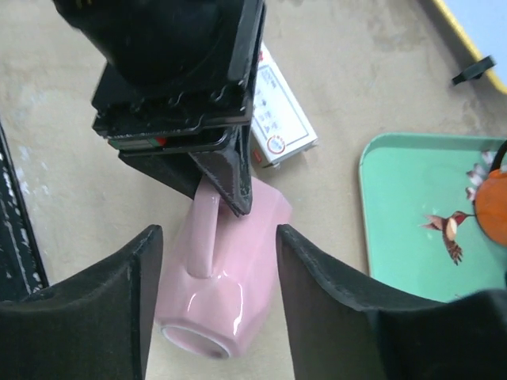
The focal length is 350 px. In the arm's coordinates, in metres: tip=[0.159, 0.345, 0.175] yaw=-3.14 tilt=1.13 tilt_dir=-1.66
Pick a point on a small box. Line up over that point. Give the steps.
Small box: pixel (283, 132)
Spot straight below the gripper: (205, 240)
Gap right in the image ≈ 0.083 m
Gap up in the image ≈ 0.109 m
Image right, in the arm's axes = (cos(yaw), sin(yaw)) = (cos(-3.14), sin(-3.14)) = (-1.000, -0.002)
Image up, in the arm's axes = (-sin(yaw), cos(yaw)) = (0.002, -1.000)
Move = gap right * image right + gap up * image up = 0.083 * (-1.000, -0.002) + 0.109 * (0.002, -1.000) = (-0.083, -0.109) m
New position = tip + move = (0.159, 0.345) + (-0.083, -0.109) = (0.076, 0.236) m
Distance to move = sqrt((-0.083)^2 + (-0.109)^2) = 0.137 m
Lined up before moving (within 0.02 m)? 0.137 >= 0.02, so no
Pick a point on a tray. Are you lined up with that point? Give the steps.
Tray: pixel (416, 165)
Spot straight below the gripper: (205, 240)
Gap right in the image ≈ 0.252 m
Gap up in the image ≈ 0.099 m
Image right, in the arm's axes = (cos(yaw), sin(yaw)) = (cos(-3.14), sin(-3.14)) = (-1.000, -0.002)
Image up, in the arm's axes = (-sin(yaw), cos(yaw)) = (0.002, -1.000)
Move = gap right * image right + gap up * image up = 0.252 * (-1.000, -0.002) + 0.099 * (0.002, -1.000) = (-0.252, -0.100) m
New position = tip + move = (0.159, 0.345) + (-0.252, -0.100) = (-0.093, 0.245) m
Distance to move = sqrt((-0.252)^2 + (-0.100)^2) = 0.271 m
Lined up (within 0.02 m)? 0.271 >= 0.02, so no
